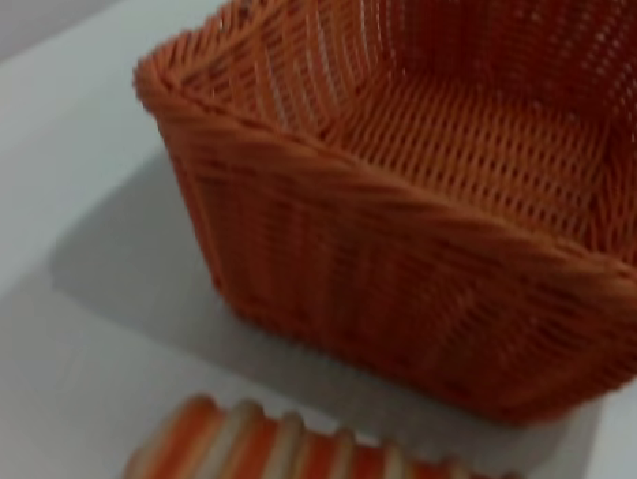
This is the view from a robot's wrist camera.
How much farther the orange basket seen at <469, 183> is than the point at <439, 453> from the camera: thirteen centimetres.
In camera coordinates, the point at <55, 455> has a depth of twenty-nine centimetres.
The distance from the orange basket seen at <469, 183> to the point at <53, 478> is twenty-five centimetres.
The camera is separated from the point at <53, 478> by twenty-eight centimetres.
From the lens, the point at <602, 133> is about forty-eight centimetres away.
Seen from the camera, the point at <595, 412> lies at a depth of thirty-three centimetres.
